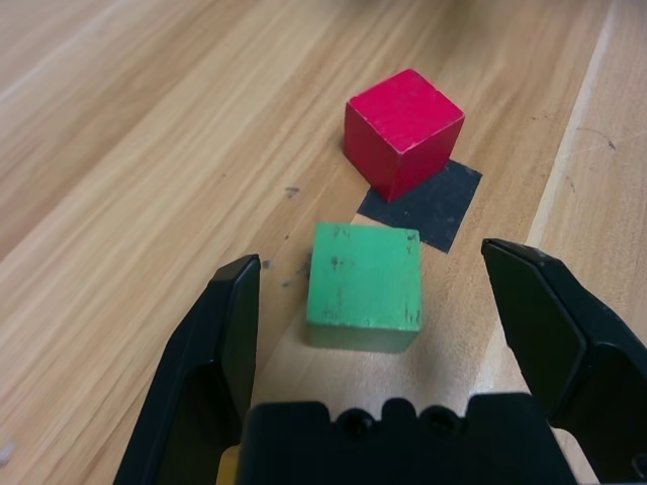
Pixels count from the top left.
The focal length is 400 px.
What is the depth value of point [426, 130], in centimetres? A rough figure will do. 17 cm.
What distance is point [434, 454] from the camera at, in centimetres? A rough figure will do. 5 cm.
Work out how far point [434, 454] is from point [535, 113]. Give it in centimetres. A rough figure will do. 22 cm.
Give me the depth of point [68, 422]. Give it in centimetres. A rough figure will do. 16 cm.
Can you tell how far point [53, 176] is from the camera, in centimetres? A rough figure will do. 21 cm.
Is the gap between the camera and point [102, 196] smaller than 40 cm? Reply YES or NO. YES.
